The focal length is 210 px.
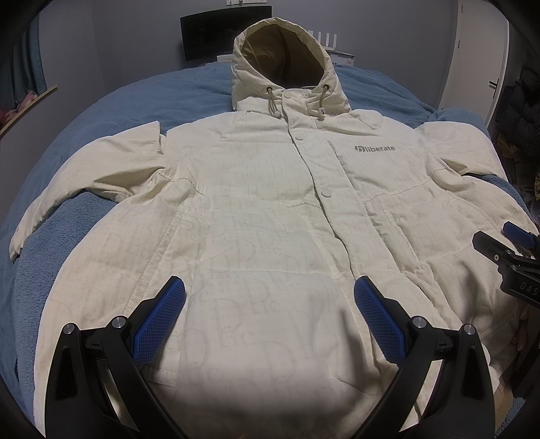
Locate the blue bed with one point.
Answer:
(142, 101)

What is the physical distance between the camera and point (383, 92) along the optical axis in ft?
1.669

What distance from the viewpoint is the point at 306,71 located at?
13.48 inches

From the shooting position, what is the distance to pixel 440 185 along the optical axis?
8.60 inches

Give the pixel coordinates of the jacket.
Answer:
[270, 209]

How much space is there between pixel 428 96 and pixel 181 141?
259.7cm

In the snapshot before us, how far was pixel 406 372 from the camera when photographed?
3.7cm

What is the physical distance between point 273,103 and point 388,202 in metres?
0.221

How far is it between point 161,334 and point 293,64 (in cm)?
48.3

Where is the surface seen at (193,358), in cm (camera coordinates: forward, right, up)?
(7.3, -3.4, -6.1)

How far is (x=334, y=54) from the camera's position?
121.7cm

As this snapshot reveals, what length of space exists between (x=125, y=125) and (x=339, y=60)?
5.505 feet

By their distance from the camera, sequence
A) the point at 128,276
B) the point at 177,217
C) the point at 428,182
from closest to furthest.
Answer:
the point at 128,276 < the point at 177,217 < the point at 428,182

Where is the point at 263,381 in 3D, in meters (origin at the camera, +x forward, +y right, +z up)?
(0.066, -0.002, -0.065)

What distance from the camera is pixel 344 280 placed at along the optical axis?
0.452 ft

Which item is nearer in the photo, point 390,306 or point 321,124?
point 390,306

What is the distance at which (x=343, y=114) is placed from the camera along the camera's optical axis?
0.307 meters

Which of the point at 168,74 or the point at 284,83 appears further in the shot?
the point at 168,74

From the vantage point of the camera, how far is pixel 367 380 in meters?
0.080
